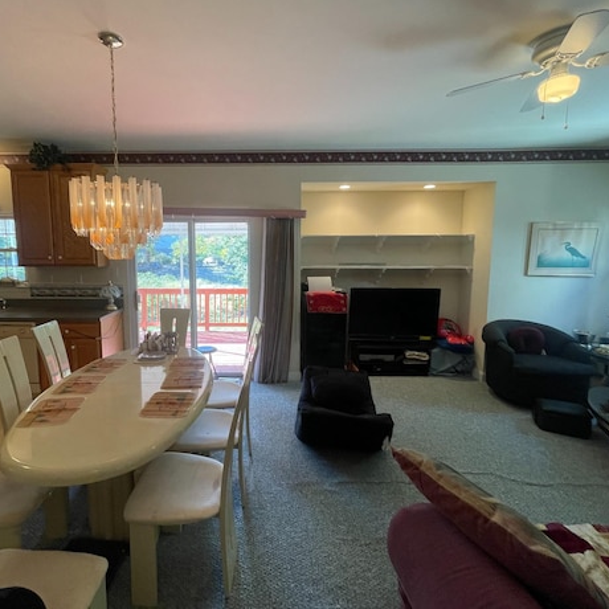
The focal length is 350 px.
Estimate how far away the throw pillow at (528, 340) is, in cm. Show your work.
Edges: (507, 340), (544, 340)
Real size ~ 38.7 cm
Size in the image = 544 - 507 = 37 px
Depth = focal length * real size / size in the image = 350 * 38.7 / 37 = 366.1 cm
